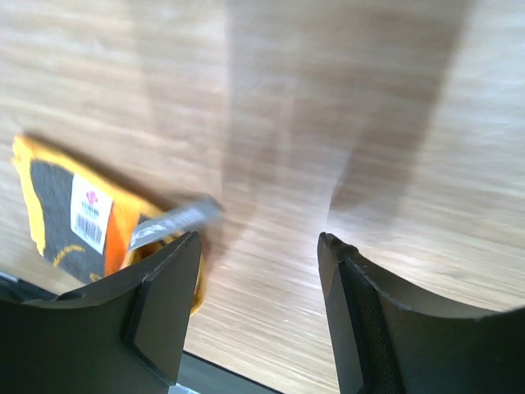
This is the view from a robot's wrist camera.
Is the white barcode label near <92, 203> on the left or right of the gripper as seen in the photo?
left
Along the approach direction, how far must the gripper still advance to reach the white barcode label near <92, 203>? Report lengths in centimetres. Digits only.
4.7
